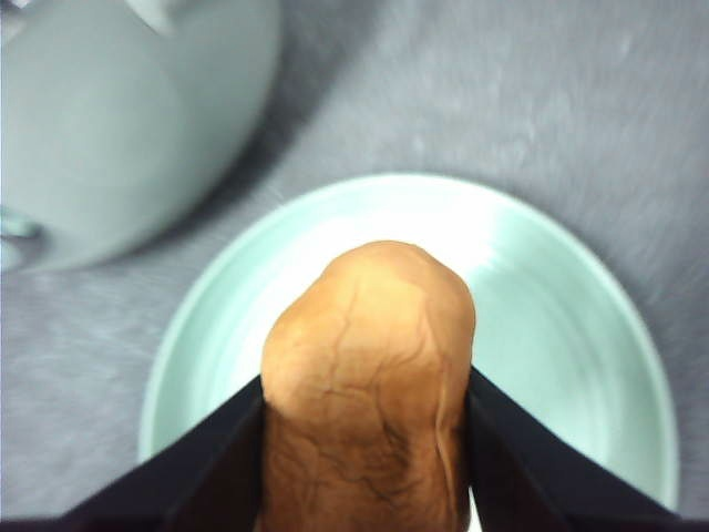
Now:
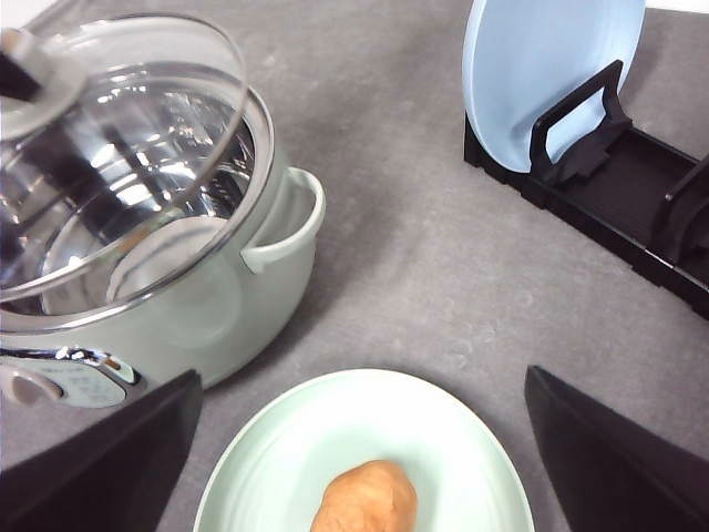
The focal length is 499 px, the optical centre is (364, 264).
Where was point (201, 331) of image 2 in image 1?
[87, 138]
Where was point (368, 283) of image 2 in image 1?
[367, 62]
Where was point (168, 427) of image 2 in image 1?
on the gripper
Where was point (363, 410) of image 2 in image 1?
[374, 239]
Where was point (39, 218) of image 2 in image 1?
out of view
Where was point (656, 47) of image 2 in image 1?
out of view
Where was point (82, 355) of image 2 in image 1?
out of view
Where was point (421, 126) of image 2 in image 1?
out of view
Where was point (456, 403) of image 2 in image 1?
[515, 205]
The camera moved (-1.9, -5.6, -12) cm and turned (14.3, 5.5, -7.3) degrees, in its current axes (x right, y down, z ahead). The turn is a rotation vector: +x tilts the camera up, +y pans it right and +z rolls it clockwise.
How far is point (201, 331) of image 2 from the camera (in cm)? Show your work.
Same point in image 1: (87, 138)
Lens distortion: small
Corrected for the turn = (87, 138) rotated by (-14.3, -5.5, 7.3) degrees = (45, 224)
Shift in x = 45 − 201 = -156 px
Pixels from centre = 45 − 364 = -319 px
Depth = (focal length × move right − pixels from centre × move ahead) ÷ shift = (499 × (-1.9) − (-319) × (-12)) ÷ (-156) = (-948.1 − 3828) ÷ (-156) = -4776.1 ÷ (-156) = 30.6 cm
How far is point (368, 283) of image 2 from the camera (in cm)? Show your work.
Same point in image 1: (367, 62)
Lens distortion: small
Corrected for the turn = (367, 62) rotated by (-14.3, -5.5, 7.3) degrees = (337, 195)
Shift in y = 195 − 283 = -88 px
Pixels from centre = 195 − 264 = -69 px
Depth = (focal length × move down − pixels from centre × move ahead) ÷ shift = (499 × (-5.6) − (-69) × (-12)) ÷ (-88) = (-2794.4 − 828) ÷ (-88) = -3622.4 ÷ (-88) = 41.2 cm
